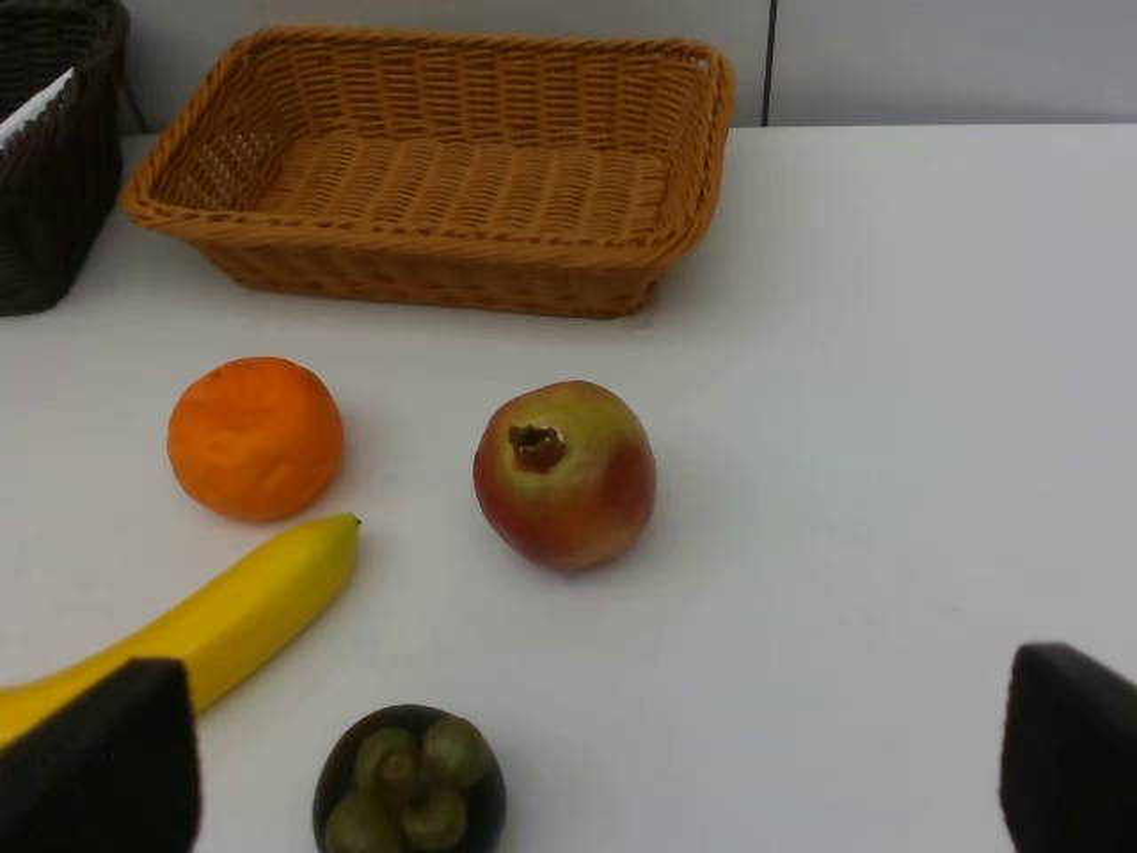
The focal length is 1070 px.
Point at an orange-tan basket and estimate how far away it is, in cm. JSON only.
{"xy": [446, 274], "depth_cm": 53.5}
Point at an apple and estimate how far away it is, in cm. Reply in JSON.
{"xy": [565, 473], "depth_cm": 39.7}
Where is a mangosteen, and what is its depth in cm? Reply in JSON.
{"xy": [411, 782], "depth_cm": 33.6}
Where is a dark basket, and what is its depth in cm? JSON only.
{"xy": [54, 178], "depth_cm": 57.9}
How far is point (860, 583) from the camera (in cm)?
43.9
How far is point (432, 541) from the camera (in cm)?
47.0
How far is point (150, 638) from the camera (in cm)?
40.8
